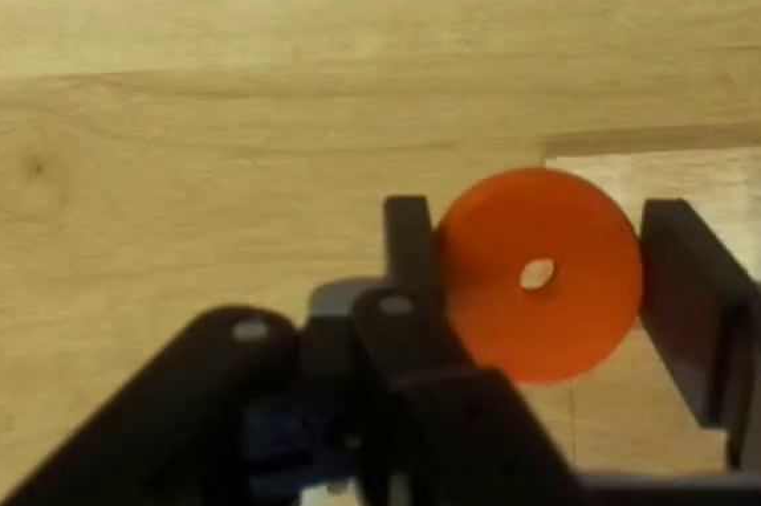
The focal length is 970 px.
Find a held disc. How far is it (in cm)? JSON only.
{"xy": [538, 334], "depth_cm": 16.4}
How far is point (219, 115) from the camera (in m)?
0.338
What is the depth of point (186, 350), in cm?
11.4
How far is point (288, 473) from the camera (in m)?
0.118
